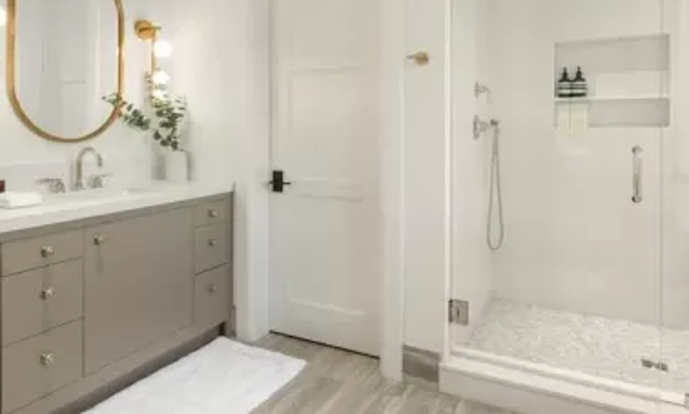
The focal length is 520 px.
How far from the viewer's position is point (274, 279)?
10.2ft

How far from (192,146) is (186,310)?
95 centimetres

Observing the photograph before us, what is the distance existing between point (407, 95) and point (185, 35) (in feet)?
4.70

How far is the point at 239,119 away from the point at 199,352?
1.25 meters

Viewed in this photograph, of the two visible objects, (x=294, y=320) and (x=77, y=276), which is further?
(x=294, y=320)

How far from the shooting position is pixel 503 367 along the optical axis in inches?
97.5

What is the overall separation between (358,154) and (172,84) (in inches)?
48.2

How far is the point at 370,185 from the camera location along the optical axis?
2.79m

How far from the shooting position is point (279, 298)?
3.11 metres

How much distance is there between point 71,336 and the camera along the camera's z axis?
6.77ft

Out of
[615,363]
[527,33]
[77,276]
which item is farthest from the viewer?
[527,33]

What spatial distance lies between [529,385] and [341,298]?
1.02 meters

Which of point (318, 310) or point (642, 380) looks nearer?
point (642, 380)

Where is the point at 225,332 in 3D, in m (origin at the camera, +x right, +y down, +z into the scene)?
(-0.70, 0.69, 3.05)

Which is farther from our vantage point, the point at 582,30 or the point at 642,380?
the point at 582,30

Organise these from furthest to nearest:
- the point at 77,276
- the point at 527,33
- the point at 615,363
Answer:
the point at 527,33 > the point at 615,363 > the point at 77,276

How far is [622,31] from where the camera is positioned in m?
3.01

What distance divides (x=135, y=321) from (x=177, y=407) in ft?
1.34

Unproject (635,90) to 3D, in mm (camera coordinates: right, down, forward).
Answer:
(1676, -703, 3072)

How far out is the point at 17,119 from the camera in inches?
92.4

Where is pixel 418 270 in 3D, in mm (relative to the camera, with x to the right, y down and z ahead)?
(333, 278, 2547)

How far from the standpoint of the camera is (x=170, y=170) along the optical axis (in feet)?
9.72

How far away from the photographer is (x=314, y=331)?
119 inches
